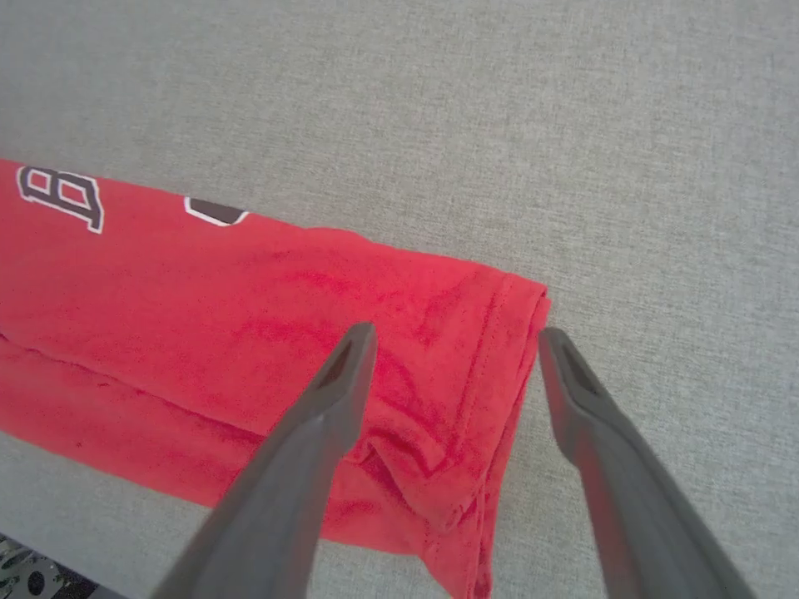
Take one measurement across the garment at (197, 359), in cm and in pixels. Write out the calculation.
Actual size ≈ 13.8 cm
Endpoints: (164, 492), (236, 209)
Apparent size = √((236 - 164)² + (492 - 209)²) = 292 px
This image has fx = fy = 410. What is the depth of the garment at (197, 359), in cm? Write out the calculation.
Depth = focal length · actual size / apparent size = 410 · 13.8 / 292 = 19.4 cm
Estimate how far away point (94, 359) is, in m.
0.196
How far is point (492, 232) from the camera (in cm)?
18.4
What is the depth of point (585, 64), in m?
0.197
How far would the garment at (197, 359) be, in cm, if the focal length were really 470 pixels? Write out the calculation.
Depth = focal length · actual size / apparent size = 470 · 13.8 / 292 = 22.2 cm
